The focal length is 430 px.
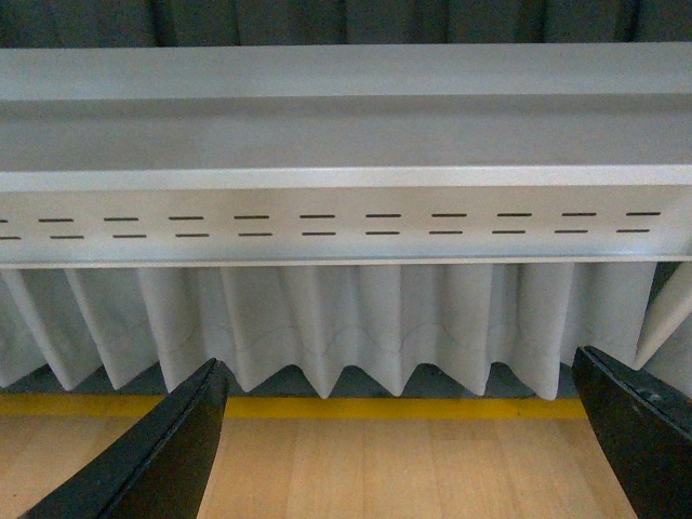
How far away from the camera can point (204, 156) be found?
18.00 inches

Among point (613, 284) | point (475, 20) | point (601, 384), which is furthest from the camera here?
point (613, 284)

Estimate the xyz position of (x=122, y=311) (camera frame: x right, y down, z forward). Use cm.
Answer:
(-40.7, 8.6, 77.8)

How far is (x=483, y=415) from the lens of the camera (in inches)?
28.99

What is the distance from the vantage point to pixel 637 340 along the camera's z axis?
699 mm

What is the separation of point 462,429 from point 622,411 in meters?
0.710

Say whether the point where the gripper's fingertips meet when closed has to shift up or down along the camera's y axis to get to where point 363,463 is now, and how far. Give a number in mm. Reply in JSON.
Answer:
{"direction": "down", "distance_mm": 304}

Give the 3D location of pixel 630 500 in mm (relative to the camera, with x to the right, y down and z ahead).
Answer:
(55, 46, 83)

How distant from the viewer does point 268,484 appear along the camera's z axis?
2.229 ft

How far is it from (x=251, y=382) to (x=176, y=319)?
17.0 cm

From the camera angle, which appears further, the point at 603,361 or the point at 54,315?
the point at 54,315

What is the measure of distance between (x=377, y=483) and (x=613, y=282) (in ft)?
1.626

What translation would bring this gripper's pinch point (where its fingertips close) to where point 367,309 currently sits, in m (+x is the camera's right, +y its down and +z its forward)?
(0.028, 0.056, 0.655)

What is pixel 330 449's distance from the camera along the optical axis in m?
0.718

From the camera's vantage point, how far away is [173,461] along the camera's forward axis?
7.5 centimetres

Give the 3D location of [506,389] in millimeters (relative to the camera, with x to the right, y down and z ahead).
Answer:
(286, 223, 765)

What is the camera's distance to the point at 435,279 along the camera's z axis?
732mm

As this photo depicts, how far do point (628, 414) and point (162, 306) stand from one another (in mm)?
761

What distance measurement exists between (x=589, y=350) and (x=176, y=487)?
0.294 feet

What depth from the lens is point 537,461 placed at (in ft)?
2.273

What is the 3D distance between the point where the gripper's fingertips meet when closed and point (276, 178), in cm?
36.9

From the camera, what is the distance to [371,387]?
2.534 ft

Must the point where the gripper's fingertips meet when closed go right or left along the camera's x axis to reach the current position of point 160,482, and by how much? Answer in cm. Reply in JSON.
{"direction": "left", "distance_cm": 3.9}

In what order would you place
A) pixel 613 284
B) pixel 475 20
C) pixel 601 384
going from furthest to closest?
1. pixel 613 284
2. pixel 475 20
3. pixel 601 384

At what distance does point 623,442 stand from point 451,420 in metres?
0.705

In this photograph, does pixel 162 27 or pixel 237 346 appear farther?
pixel 237 346

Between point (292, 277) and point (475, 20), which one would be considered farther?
point (292, 277)
